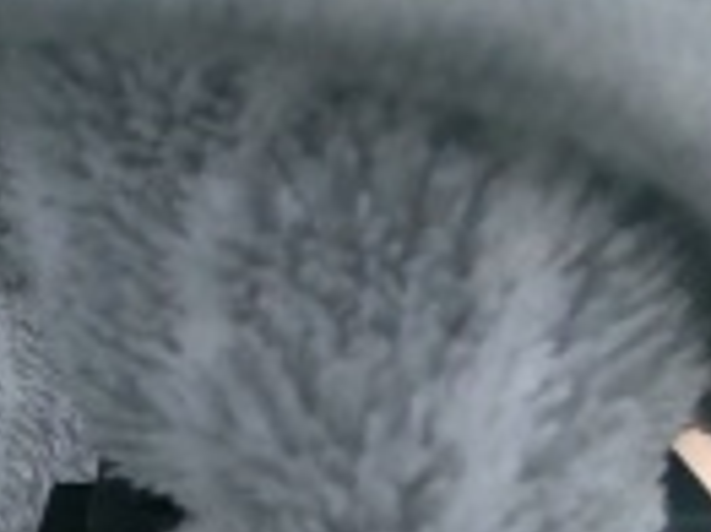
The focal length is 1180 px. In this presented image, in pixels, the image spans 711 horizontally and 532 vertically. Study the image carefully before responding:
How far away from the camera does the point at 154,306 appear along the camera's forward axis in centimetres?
7.0

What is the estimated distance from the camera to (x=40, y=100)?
69 millimetres

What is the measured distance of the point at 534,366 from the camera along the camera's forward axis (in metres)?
0.068

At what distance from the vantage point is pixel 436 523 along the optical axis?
0.219ft

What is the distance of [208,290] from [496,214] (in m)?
0.017

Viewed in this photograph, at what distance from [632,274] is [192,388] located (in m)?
0.026

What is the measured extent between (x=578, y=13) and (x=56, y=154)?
3.1 centimetres

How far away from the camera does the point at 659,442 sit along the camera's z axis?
73mm

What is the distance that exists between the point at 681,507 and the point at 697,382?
11 mm

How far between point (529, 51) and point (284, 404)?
24mm

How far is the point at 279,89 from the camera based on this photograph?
66 mm

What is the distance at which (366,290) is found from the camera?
6.7 centimetres

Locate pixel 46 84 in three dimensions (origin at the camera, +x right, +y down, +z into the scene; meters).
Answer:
(-0.018, -0.011, 0.068)

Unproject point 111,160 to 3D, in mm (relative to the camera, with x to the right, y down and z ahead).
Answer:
(-14, -6, 69)

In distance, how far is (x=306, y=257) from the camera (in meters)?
0.067

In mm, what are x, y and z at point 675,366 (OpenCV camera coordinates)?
(19, 6, 72)

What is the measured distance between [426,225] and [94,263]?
0.020 m

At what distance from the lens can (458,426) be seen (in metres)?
0.067
